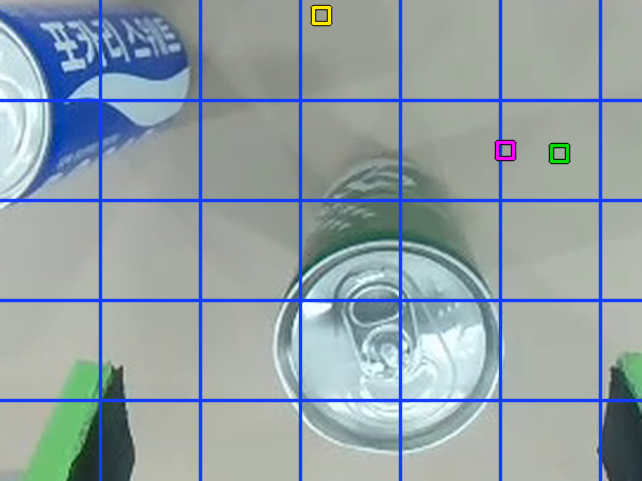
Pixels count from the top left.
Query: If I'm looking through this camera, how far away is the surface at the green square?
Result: 12.1 in
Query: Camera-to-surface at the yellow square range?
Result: 11.9 in
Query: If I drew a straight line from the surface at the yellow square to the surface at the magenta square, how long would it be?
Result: 3.3 in
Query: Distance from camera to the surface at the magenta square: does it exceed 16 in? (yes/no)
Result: no
